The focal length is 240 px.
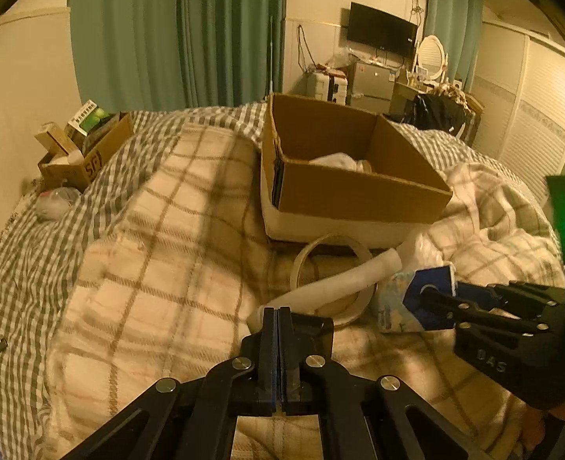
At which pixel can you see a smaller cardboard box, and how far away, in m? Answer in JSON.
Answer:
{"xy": [82, 157], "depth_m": 0.324}

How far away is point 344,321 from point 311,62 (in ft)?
7.710

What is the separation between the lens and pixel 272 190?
20.8cm

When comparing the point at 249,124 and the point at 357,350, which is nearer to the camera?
the point at 357,350

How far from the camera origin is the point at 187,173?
0.902 ft

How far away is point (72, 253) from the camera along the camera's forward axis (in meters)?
0.252

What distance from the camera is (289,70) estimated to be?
1.924m

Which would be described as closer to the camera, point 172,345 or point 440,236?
point 172,345

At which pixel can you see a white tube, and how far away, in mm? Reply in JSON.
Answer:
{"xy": [338, 287], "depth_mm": 185}

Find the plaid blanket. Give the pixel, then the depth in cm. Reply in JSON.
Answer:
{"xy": [157, 259], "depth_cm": 19.2}

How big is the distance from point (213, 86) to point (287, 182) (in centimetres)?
228.8

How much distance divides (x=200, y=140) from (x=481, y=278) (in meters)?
0.395

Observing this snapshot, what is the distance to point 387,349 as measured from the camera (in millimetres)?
171

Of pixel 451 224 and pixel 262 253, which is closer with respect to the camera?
pixel 262 253

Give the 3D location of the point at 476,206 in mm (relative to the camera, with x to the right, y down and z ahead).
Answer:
(336, -51, 319)

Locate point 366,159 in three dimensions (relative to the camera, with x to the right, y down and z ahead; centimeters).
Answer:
(14.7, -12.6, 39.5)

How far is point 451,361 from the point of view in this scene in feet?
0.456

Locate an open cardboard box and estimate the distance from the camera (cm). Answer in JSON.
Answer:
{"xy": [346, 188], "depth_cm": 19.7}

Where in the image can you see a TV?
(381, 33)

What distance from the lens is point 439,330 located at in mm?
168

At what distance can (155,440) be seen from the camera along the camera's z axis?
0.121 feet

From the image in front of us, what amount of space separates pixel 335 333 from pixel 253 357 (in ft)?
0.447
